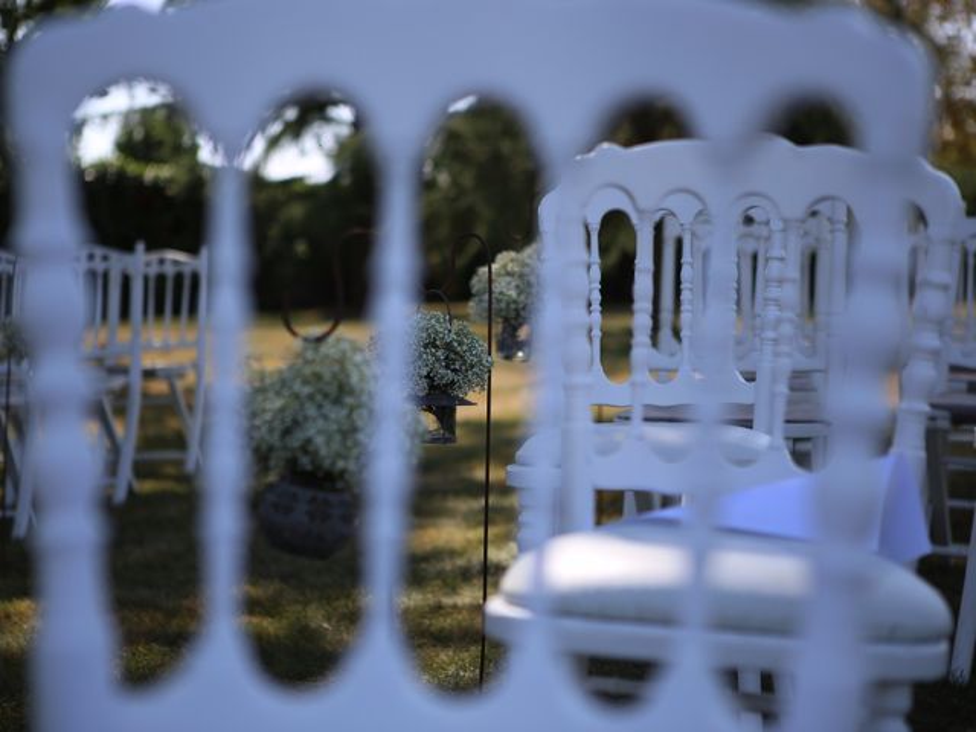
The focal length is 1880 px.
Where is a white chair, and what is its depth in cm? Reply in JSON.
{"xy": [734, 568], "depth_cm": 203.0}
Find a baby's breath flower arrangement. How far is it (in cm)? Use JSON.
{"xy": [313, 414], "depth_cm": 268.2}
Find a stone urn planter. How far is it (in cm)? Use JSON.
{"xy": [307, 517], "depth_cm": 297.5}
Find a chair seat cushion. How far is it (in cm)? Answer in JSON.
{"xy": [729, 577], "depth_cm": 201.5}
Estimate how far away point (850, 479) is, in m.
1.772
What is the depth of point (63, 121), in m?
1.806
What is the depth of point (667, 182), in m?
2.301
